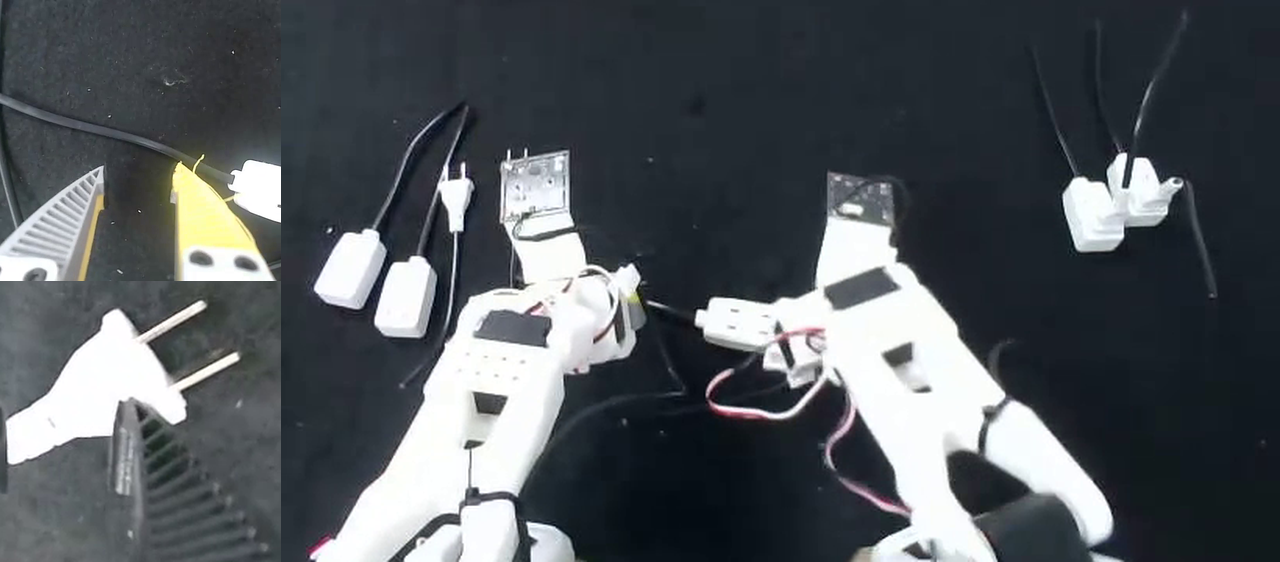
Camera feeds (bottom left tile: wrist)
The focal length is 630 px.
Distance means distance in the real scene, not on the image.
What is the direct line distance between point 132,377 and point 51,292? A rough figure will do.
2 cm
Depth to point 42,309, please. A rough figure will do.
12 cm
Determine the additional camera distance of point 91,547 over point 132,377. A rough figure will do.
2 cm
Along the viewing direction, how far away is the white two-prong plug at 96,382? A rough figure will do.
13 cm
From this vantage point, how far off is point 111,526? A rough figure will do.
15 cm
